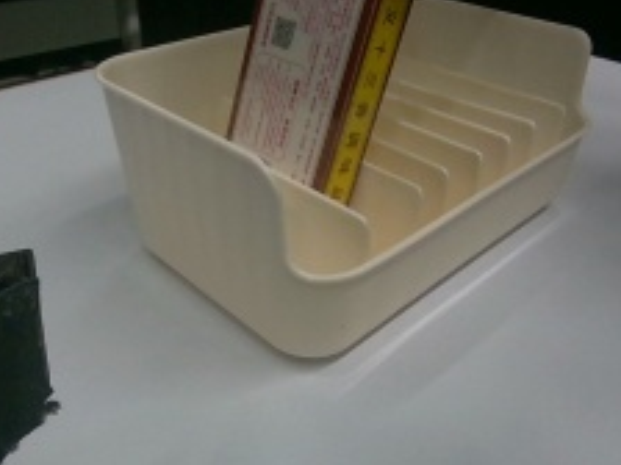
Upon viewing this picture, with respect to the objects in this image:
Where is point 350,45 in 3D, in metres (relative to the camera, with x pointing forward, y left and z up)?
(0.229, -0.015, 0.070)

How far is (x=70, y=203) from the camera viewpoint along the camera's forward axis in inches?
13.39

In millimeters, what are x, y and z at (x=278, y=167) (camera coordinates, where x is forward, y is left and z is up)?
(259, 14, 28)

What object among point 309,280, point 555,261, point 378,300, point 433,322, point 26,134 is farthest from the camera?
point 26,134

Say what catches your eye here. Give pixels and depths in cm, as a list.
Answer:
- cream slotted rack (417, 217): 25.3 cm

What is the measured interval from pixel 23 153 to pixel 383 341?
27.3 cm

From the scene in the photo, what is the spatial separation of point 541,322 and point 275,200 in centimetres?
15.1

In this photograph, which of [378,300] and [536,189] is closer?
[378,300]

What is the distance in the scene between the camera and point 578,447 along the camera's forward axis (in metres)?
0.219

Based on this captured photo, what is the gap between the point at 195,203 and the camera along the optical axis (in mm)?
233

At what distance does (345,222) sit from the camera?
227 mm

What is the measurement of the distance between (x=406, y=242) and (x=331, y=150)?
1.84 inches

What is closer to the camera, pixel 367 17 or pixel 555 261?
pixel 367 17

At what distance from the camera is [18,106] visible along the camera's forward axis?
44.7 centimetres

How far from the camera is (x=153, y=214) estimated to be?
0.267m

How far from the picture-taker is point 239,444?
212mm

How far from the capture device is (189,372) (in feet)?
0.784

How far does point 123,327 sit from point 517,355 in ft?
0.556
